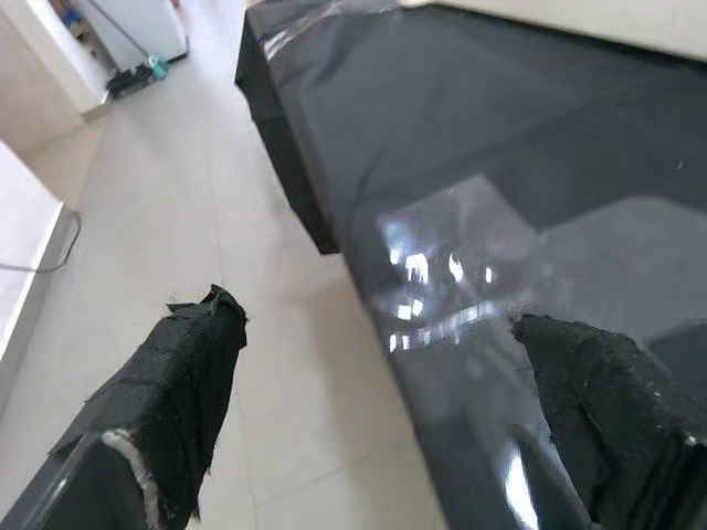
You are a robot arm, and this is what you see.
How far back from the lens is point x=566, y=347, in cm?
That's 8.3cm.

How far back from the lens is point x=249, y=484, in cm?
That's 87.2cm.

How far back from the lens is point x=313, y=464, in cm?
That's 86.6cm.

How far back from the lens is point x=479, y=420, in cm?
That's 13.8cm.

